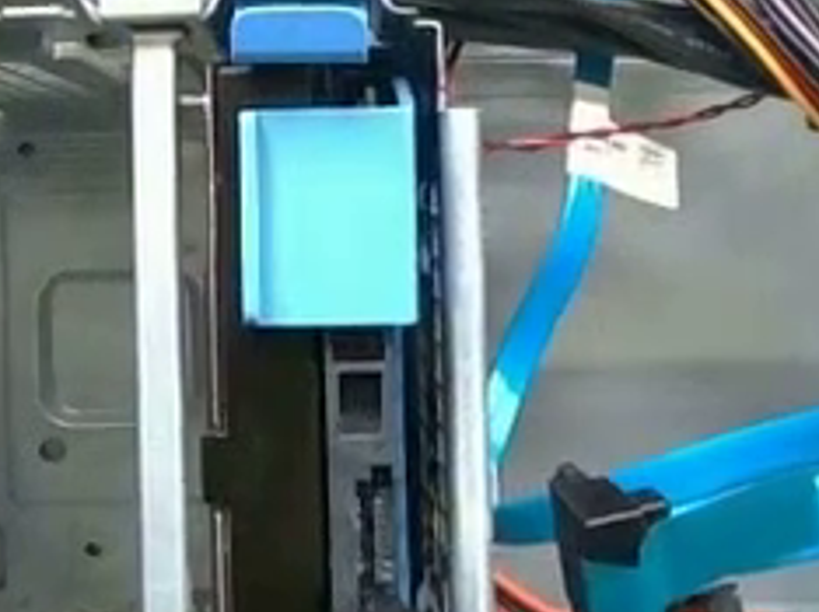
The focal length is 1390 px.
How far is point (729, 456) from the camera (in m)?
0.198
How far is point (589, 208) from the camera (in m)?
0.254
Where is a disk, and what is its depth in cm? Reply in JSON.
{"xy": [330, 218], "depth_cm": 16.6}
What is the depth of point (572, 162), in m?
0.256
